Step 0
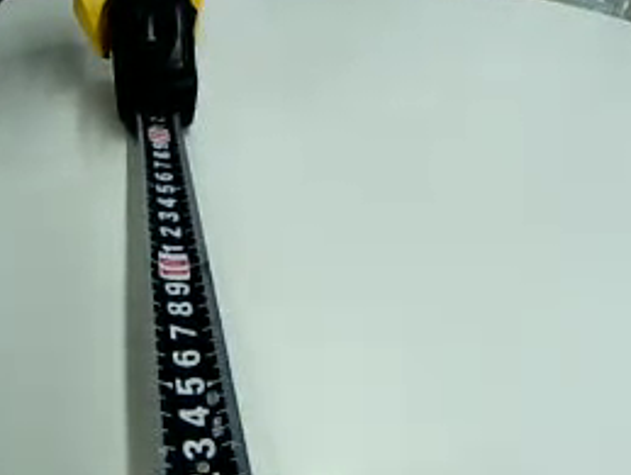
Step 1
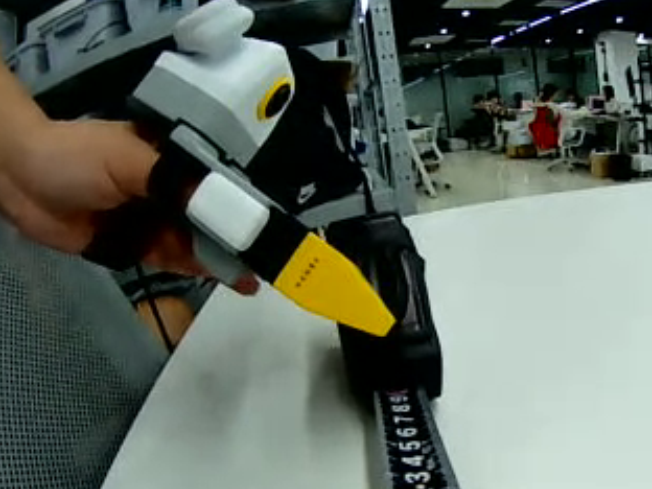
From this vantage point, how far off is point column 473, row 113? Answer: around 5663 mm
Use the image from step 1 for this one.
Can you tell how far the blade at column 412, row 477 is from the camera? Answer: around 122 mm
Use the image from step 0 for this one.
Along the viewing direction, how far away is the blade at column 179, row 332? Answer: around 154 mm
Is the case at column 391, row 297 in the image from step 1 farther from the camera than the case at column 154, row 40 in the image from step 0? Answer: nope
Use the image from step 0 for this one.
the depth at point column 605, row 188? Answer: around 299 mm
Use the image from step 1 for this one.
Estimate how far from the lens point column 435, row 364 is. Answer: around 185 mm
